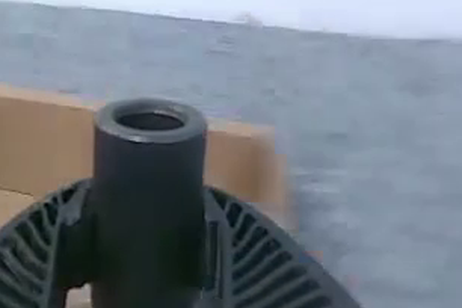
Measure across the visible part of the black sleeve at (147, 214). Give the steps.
True size ≈ 1.8 cm
Opposite edges: (94, 214), (204, 216)
Size in pixels = √((204 − 94)² + (216 − 214)²) = 110 px
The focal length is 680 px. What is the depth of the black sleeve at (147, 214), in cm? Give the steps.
Distance from the camera = focal length × true size / size in pixels = 680 × 1.8 / 110 = 11.1 cm
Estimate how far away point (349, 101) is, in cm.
29.2
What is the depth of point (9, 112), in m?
0.22
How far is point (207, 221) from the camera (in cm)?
11.4
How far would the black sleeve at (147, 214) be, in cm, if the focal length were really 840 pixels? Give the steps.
Distance from the camera = focal length × true size / size in pixels = 840 × 1.8 / 110 = 13.7 cm
